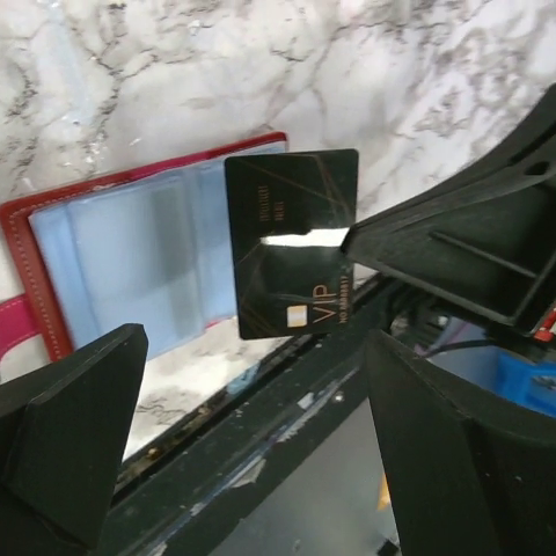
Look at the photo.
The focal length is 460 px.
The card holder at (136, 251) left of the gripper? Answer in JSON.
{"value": true}

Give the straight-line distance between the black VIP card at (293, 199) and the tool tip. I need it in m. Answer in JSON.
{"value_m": 0.061}

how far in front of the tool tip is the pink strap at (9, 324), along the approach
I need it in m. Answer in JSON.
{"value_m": 0.029}

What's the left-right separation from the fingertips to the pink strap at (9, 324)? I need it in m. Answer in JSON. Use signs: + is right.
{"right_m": -0.105}

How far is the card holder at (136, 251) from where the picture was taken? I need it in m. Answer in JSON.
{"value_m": 0.216}

